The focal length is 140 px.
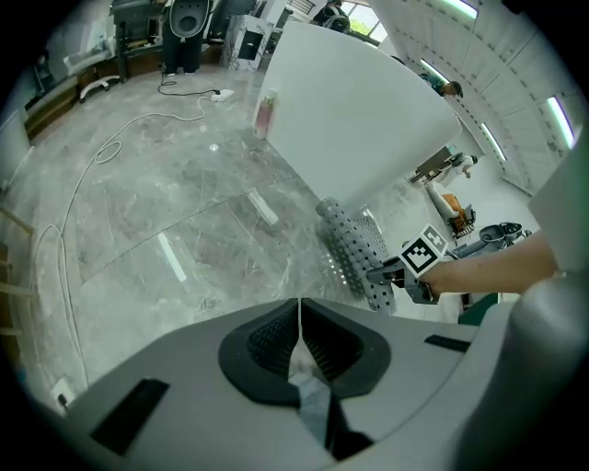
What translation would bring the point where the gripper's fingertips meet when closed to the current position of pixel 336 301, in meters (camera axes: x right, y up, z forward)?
(0.137, -0.197, 0.364)

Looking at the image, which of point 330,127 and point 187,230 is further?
point 330,127

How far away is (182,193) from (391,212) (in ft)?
4.134

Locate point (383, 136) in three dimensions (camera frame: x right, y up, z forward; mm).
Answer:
(259, 294, 328)

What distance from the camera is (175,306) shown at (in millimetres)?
274

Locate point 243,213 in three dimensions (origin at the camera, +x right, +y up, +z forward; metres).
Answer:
(-0.184, 0.068, 0.454)

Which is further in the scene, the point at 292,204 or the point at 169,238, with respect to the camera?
the point at 292,204

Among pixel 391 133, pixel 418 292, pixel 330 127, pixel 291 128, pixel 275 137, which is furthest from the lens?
pixel 275 137

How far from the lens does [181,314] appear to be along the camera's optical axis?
275 millimetres

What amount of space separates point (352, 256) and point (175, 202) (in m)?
0.590

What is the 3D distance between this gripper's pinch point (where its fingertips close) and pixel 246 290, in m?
0.324

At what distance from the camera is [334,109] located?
37.0 centimetres

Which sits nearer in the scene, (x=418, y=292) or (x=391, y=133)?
(x=418, y=292)

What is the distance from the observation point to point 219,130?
1.807 ft

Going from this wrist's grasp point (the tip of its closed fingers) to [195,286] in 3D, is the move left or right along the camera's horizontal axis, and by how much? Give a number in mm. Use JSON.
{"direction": "left", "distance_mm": 286}

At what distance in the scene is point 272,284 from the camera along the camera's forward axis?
1.343 ft

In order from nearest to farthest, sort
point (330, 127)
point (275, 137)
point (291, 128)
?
point (330, 127) → point (291, 128) → point (275, 137)

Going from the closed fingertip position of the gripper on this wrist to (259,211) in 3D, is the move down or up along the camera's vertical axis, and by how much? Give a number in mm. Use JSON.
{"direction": "up", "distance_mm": 135}

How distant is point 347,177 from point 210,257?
1.770ft

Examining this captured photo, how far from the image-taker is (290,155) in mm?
610

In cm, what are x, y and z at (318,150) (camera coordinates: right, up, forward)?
(8.6, 33.4, 50.3)

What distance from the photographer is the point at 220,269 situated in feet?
1.190

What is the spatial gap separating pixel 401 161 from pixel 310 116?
0.368m

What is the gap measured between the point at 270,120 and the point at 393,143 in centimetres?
56.6

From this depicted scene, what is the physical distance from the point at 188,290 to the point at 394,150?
71.4cm

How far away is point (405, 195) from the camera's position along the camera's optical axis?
132.8 centimetres

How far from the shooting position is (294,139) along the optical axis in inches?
21.66
